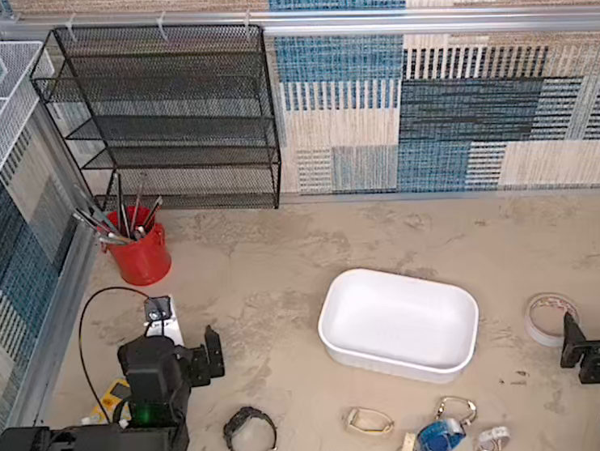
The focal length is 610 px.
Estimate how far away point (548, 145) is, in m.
1.190
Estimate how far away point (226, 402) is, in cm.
96.8
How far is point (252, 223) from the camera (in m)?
1.196
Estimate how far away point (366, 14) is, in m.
0.973
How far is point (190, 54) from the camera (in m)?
1.020
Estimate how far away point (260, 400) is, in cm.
96.6
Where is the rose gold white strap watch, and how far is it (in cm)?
(488, 444), 90.0 cm
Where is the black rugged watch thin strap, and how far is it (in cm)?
(251, 435), 92.3 cm
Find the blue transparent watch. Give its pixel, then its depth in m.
(436, 438), 0.861 m
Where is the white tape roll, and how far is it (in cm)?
(543, 314), 104.4 cm
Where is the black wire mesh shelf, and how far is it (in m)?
(173, 111), 1.116 m
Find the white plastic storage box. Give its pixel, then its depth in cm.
(396, 326), 103.0 cm
